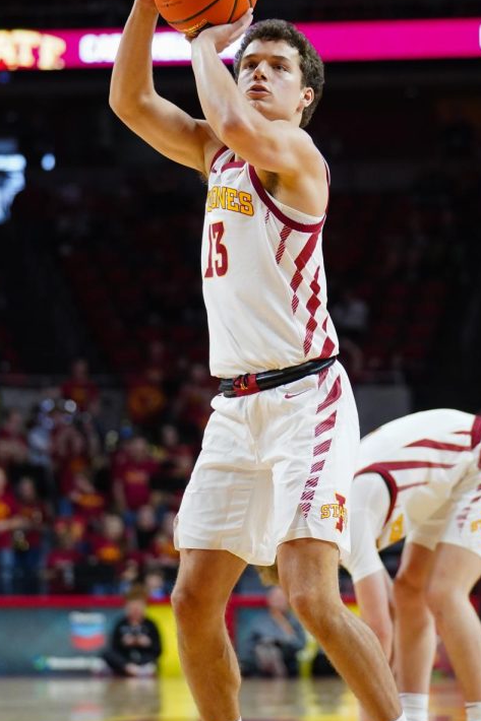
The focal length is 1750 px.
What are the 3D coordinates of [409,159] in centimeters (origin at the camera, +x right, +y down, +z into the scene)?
(283, -336, 2912)

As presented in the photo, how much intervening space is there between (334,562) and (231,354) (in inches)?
31.2

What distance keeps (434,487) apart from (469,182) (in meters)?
19.9

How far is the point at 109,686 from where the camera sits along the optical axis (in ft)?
52.3

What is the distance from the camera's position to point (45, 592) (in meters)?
19.0

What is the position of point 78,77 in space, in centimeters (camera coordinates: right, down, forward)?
(-243, -426, 2628)

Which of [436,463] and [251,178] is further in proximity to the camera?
[436,463]

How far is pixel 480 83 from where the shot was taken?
26.0 m

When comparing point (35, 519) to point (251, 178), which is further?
point (35, 519)

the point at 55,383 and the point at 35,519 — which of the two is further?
the point at 55,383

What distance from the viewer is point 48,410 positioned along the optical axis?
2370cm

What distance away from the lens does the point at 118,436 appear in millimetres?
23380

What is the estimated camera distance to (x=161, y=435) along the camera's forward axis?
75.1 feet

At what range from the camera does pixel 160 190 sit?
94.3 feet

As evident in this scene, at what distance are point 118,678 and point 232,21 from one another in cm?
1211

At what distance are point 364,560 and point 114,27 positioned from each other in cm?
1870

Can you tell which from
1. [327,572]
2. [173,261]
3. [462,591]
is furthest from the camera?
[173,261]

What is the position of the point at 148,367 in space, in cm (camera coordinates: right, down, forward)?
(-132, 9, 2533)

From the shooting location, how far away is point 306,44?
624 centimetres

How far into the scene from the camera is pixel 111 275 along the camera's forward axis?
27.3 meters

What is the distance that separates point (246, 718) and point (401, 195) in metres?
17.5

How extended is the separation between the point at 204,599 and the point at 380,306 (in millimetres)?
20073

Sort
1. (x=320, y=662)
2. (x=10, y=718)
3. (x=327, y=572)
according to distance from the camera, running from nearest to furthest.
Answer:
(x=327, y=572), (x=10, y=718), (x=320, y=662)
